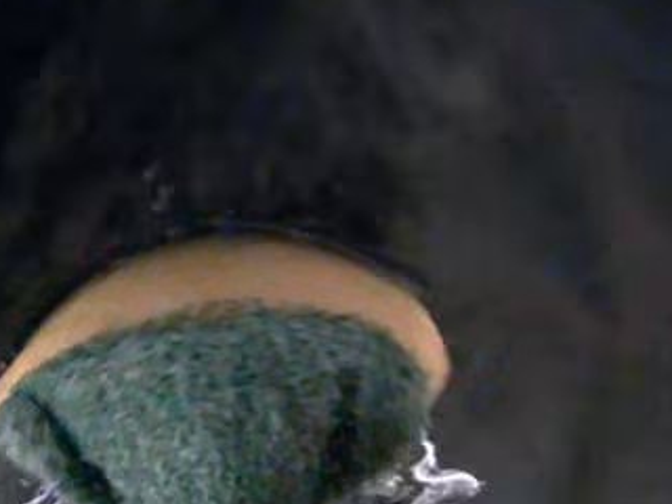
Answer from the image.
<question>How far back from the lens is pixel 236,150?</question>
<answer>9.1 centimeters</answer>
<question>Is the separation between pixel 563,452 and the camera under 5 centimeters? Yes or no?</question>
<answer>No</answer>
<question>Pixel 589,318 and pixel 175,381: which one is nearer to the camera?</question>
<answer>Pixel 175,381</answer>
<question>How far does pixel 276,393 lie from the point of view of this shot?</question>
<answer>7.7 centimeters</answer>
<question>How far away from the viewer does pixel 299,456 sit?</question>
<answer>7.6 centimeters</answer>
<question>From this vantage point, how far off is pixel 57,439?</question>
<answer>7.9 centimeters</answer>
